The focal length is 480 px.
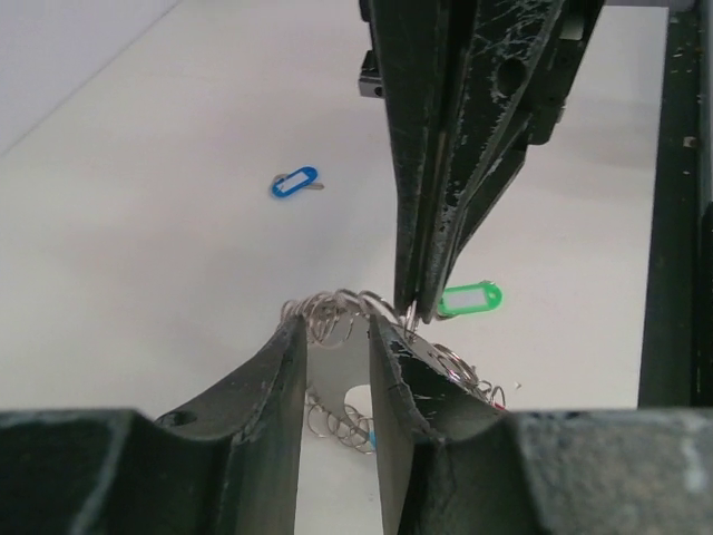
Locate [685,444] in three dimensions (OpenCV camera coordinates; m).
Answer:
(0.022, 0.012, 0.033)

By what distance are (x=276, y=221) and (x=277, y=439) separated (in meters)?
0.369

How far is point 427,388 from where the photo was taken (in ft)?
0.291

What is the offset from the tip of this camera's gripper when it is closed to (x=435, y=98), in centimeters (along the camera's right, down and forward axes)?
(2.8, -6.5, -1.7)

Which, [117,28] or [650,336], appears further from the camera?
[117,28]

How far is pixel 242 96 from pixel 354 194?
0.234 m

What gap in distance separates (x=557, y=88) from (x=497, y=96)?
0.141 feet

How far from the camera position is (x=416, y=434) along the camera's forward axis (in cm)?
6.3

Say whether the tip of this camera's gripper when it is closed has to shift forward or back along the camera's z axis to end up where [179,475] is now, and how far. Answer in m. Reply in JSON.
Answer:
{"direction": "back", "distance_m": 0.107}

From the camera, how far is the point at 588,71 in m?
0.508

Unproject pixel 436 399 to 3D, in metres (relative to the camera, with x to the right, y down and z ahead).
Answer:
(0.014, 0.023, 0.083)

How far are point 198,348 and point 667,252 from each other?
0.367 metres

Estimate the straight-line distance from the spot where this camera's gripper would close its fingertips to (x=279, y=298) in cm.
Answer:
23.9

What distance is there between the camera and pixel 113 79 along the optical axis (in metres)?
0.644

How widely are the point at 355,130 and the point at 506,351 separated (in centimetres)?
28.1

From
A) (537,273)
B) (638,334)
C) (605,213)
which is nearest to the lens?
(638,334)

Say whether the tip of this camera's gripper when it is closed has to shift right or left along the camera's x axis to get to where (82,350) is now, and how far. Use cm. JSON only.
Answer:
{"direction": "left", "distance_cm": 21.2}

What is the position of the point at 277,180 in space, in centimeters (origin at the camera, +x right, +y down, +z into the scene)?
(-7.7, -8.5, 46.9)

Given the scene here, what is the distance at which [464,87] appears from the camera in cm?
12.9

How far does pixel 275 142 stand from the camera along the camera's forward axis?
508 millimetres

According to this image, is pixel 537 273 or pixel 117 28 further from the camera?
pixel 117 28

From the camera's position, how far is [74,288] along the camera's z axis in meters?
0.419

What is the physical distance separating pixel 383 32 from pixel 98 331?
1.167 ft

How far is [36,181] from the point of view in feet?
1.726

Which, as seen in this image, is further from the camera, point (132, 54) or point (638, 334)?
point (132, 54)

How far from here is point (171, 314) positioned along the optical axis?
386mm

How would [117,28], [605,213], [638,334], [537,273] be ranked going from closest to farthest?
[638,334] → [537,273] → [605,213] → [117,28]
